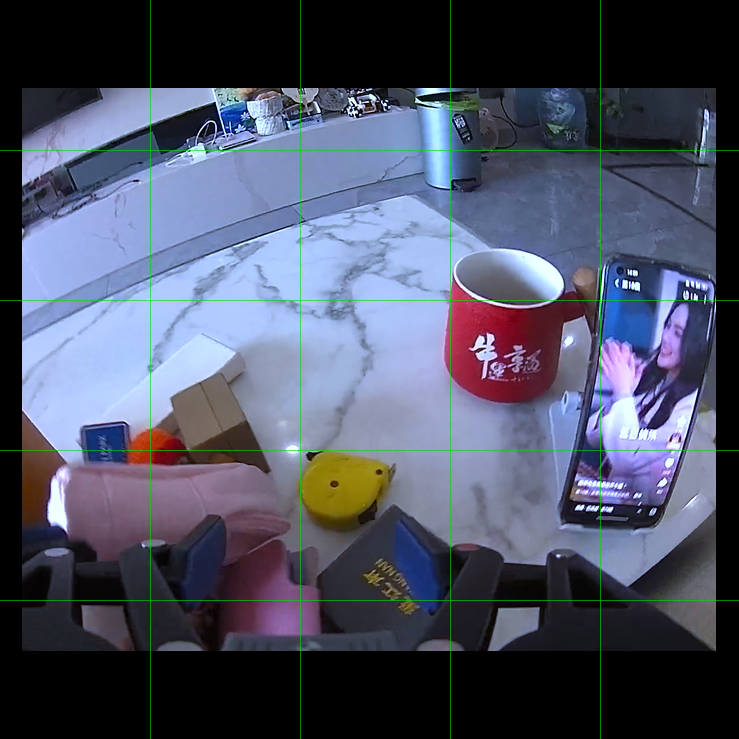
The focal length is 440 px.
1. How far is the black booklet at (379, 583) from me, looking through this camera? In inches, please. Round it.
8
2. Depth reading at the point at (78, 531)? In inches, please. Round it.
6
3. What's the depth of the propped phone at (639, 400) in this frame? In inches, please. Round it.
8
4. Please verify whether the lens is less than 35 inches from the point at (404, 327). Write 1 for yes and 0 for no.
1
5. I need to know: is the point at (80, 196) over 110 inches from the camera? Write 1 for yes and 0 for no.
0
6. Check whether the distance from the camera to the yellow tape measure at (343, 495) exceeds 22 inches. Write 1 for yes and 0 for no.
0
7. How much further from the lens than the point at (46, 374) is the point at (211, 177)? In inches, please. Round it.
43
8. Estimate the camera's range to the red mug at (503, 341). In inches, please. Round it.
12
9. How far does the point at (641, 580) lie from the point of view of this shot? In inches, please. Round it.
9
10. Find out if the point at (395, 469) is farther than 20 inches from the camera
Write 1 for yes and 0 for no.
0
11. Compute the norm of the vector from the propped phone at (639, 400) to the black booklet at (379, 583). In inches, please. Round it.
7
